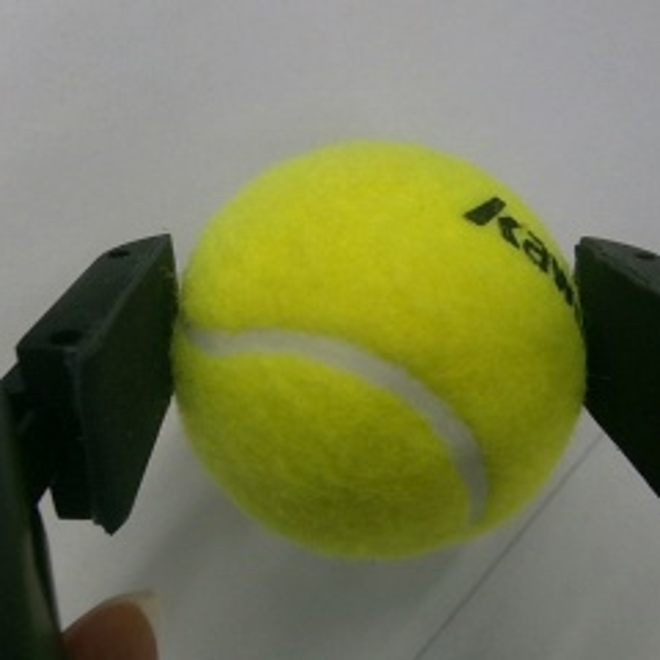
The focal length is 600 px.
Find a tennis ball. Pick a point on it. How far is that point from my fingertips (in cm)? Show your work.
Where the fingertips would meet: at (362, 304), depth: about 10.8 cm
Tennis ball: at (380, 358), depth: about 6.3 cm
Ahead = object depth - fingertip depth = 6.3 - 10.8 = -4.5 cm
Right of the fingertips: about 0.0 cm
Down from the fingertips: about 0.8 cm
Total distance = sqrt(ahead^2 + right^2 + down^2) = sqrt((-4.5)^2 + 0.0^2 + 0.8^2) = 4.6 cm
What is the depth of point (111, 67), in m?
0.16
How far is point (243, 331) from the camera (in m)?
0.07
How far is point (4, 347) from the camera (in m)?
0.14
